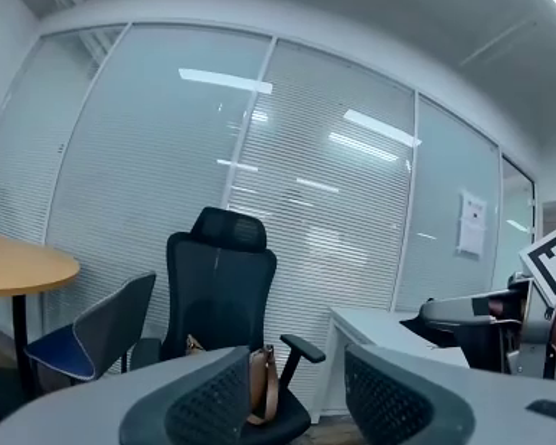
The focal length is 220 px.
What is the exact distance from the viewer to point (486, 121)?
4.839ft

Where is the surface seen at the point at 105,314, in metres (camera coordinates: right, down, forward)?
(-0.565, 0.282, 0.580)

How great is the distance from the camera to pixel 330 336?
3.445ft

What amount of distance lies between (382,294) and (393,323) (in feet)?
0.878

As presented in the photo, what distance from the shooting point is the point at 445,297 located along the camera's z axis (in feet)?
4.053

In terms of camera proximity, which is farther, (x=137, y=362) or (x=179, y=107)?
(x=179, y=107)

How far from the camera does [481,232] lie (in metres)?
1.332

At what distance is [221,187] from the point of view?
44.31 inches

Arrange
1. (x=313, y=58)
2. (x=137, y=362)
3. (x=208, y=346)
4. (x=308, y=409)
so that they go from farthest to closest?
1. (x=313, y=58)
2. (x=308, y=409)
3. (x=208, y=346)
4. (x=137, y=362)

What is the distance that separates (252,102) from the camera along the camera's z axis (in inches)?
46.70

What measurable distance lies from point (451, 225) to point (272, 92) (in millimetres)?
1507

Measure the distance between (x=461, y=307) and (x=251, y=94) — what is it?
4.492ft

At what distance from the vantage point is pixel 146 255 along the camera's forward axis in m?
1.041

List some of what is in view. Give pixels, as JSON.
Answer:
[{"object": "bag", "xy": [262, 382]}]

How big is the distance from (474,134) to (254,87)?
187.4 cm

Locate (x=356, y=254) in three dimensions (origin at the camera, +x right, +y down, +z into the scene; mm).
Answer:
(448, 179, 1180)

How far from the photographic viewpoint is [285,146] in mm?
1188

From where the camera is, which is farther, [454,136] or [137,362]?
[454,136]
